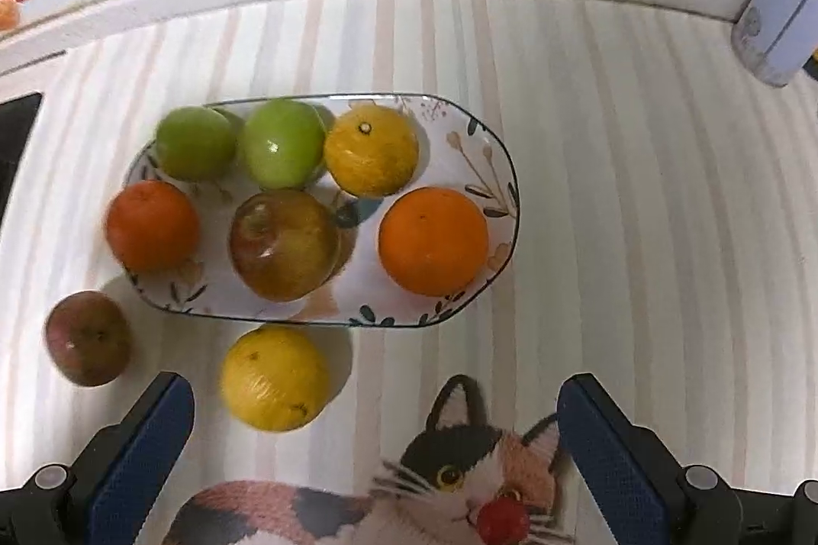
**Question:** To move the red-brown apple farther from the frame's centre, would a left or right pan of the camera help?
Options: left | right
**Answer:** right

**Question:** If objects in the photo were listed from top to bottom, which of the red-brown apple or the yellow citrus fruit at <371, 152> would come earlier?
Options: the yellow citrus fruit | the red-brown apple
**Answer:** the yellow citrus fruit

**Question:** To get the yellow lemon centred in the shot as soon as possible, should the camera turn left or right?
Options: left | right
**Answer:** left

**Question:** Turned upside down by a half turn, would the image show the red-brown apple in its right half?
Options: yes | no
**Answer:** yes

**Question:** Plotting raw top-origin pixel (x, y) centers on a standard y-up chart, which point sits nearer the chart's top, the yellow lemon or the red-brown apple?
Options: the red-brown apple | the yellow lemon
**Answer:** the yellow lemon

